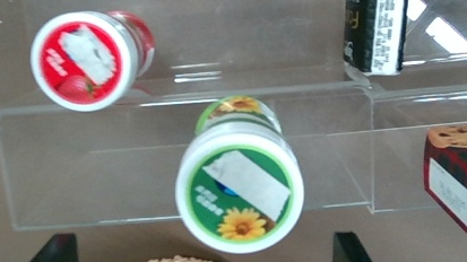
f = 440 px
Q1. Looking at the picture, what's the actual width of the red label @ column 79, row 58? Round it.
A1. ~4 centimeters

